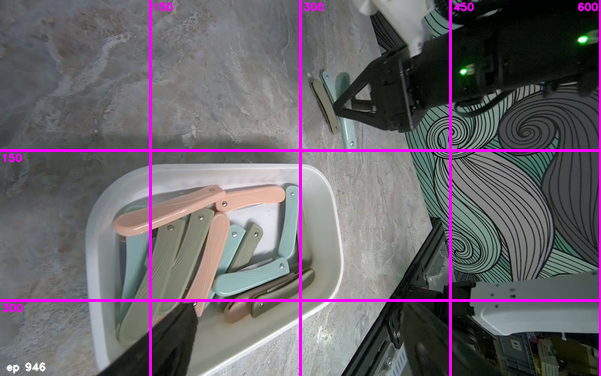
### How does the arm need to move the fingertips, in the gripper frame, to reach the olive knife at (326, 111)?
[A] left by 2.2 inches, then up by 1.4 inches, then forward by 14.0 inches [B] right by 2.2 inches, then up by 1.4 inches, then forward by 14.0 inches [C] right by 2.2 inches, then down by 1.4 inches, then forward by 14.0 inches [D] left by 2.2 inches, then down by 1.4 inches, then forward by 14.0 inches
[B]

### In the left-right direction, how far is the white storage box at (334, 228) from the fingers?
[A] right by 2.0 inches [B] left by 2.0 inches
[A]

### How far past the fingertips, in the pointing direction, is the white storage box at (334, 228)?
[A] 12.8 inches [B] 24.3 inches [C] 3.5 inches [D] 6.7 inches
[D]

